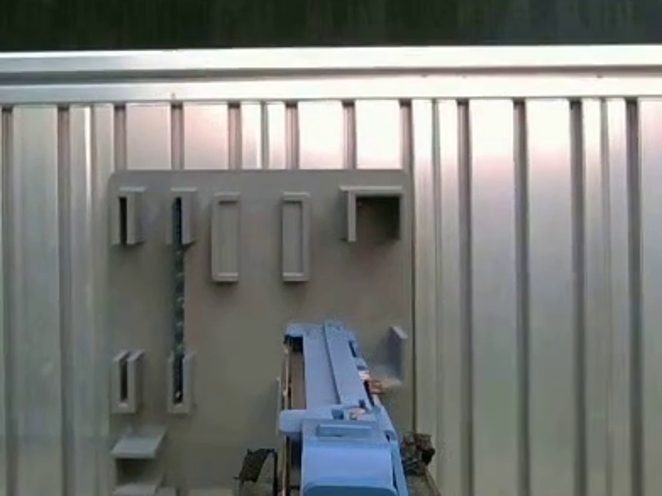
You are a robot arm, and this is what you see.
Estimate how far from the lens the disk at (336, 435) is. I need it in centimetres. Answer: 14.5cm
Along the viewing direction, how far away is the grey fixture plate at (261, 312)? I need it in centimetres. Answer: 45.7cm
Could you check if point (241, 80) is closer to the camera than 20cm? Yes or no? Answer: no
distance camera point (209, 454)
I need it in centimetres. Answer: 46.2cm
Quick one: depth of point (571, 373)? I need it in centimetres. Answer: 48.5cm
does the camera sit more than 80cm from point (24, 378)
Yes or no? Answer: no
